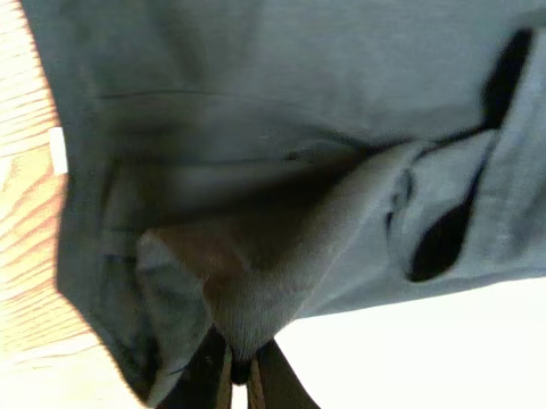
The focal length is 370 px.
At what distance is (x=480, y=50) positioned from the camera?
0.693ft

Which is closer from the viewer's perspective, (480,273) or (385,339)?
(480,273)

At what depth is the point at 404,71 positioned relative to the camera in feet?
0.680

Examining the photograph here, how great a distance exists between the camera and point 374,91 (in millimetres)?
208

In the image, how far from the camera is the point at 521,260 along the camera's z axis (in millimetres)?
236

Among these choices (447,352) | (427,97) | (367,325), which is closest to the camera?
(427,97)

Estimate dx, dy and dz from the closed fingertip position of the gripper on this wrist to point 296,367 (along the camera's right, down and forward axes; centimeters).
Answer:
(2.6, 8.7, 18.1)

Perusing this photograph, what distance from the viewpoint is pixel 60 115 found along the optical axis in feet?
0.634

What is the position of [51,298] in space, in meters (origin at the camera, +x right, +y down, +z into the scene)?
(-0.144, 0.061, 0.228)

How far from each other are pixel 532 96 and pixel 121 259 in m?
0.254

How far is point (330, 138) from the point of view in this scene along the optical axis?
21.4 cm

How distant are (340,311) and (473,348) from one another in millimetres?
127

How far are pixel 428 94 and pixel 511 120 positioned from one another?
0.158 feet

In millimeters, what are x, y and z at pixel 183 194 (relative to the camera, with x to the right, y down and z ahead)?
(-52, -6, 211)

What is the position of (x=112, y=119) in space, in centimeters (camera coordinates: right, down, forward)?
(-8.9, -4.7, 19.7)

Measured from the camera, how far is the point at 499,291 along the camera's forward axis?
284 mm

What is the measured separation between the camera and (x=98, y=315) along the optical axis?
0.231 m

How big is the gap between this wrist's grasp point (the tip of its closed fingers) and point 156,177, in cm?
13.6

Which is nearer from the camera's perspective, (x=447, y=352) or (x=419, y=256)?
(x=419, y=256)

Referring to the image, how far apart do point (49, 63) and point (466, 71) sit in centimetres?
22.7

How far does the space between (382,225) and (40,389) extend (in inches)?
10.23

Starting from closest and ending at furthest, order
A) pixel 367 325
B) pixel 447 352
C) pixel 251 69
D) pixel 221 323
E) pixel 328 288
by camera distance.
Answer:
pixel 221 323 → pixel 251 69 → pixel 328 288 → pixel 367 325 → pixel 447 352

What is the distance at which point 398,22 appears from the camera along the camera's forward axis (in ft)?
0.654

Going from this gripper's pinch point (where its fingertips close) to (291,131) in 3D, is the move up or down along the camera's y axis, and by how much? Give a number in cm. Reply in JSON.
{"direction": "up", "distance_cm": 7.5}

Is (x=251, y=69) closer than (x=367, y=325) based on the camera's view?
Yes

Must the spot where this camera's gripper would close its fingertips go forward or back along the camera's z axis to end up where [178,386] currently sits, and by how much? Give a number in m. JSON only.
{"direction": "back", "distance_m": 0.036}

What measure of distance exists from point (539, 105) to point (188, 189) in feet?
0.663
